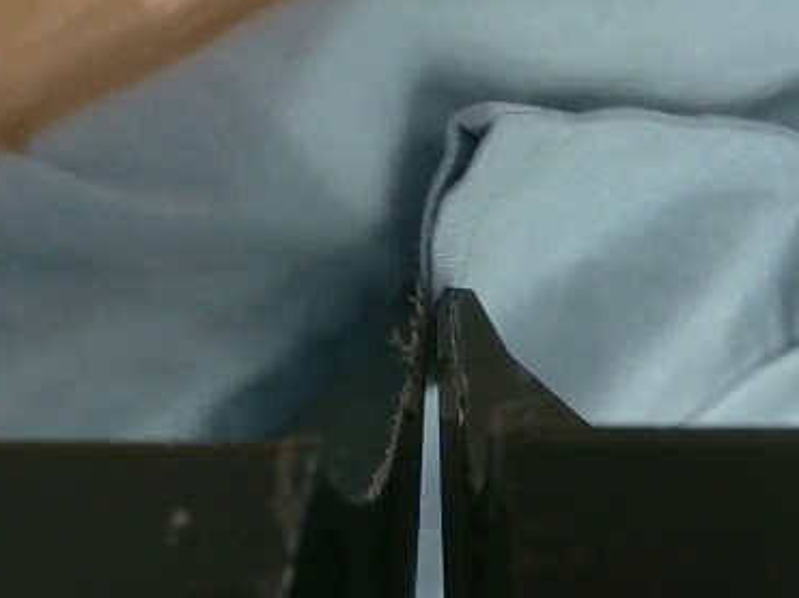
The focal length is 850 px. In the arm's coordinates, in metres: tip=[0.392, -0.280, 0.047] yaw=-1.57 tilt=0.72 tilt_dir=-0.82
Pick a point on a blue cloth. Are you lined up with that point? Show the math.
Blue cloth: at (748, 82)
Where the gripper would land if lowered straight down: (391, 255)
Error right in the picture ≈ 0.103 m
Error up in the picture ≈ 0.017 m
Picture right, in the arm's axes = (cos(yaw), sin(yaw)) = (cos(-1.57), sin(-1.57)) = (0.001, -1.000)
Picture up, in the arm's axes = (-sin(yaw), cos(yaw)) = (1.000, 0.001)
Move = error right · picture right + error up · picture up = 0.103 · (0.001, -1.000) + 0.017 · (1.000, 0.001) = (0.017, -0.103) m
New position = tip + move = (0.392, -0.280) + (0.017, -0.103) = (0.409, -0.383) m
Length of the move = √(0.017² + (-0.103)²) = 0.104 m
Lined up (within 0.02 m)? 0.104 ≥ 0.02, so no
